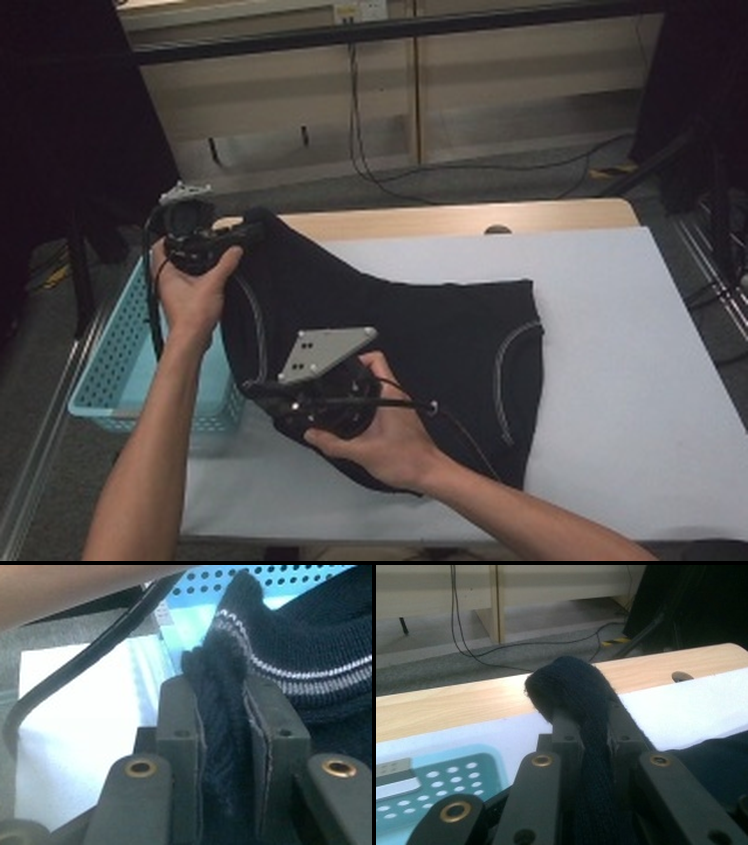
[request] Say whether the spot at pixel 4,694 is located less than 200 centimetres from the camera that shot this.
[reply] yes
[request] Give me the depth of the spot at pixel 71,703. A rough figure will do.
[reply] 32 centimetres
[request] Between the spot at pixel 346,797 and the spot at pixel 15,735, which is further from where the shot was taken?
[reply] the spot at pixel 15,735
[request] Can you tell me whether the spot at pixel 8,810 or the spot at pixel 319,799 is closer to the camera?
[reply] the spot at pixel 319,799
